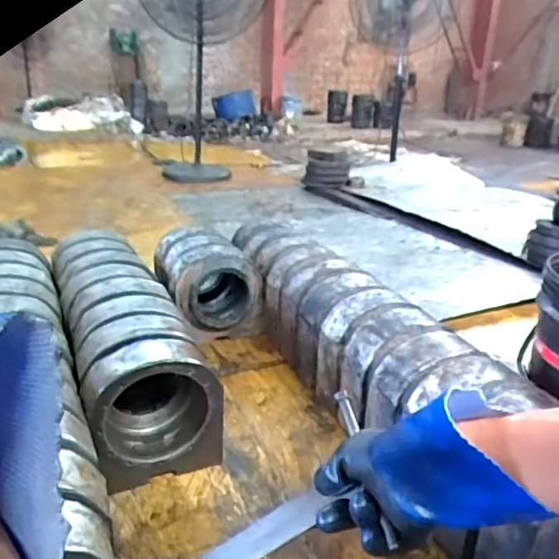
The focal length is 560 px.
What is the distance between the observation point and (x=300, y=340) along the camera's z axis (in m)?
1.26

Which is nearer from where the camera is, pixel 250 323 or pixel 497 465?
pixel 497 465

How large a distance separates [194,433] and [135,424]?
4.49 inches

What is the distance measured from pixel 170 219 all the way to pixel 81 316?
1.80 meters

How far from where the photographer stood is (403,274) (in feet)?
7.00

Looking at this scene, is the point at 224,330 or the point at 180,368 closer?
the point at 180,368

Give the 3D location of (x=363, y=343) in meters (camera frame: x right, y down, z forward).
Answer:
(0.161, 0.123, 1.072)

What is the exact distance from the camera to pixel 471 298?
1.83 m

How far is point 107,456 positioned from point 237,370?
495mm

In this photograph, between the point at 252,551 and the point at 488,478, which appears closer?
the point at 488,478

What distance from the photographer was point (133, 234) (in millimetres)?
2544

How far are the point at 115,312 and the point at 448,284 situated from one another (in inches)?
50.36

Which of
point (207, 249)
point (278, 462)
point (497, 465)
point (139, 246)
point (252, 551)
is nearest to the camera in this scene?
point (497, 465)

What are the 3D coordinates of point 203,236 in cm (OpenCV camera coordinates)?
(-21.5, -12.1, 158.2)

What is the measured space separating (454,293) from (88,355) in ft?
4.22

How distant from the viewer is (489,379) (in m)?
0.89

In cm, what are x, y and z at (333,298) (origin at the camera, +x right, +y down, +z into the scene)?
(12.0, 4.3, 123.5)

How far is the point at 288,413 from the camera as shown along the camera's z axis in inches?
46.82

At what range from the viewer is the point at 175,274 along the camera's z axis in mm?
1440

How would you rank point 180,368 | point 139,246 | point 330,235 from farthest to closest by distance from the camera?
point 330,235 → point 139,246 → point 180,368

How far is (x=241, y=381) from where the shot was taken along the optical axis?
131.3cm

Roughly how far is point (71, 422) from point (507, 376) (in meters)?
0.67

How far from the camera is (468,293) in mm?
1867
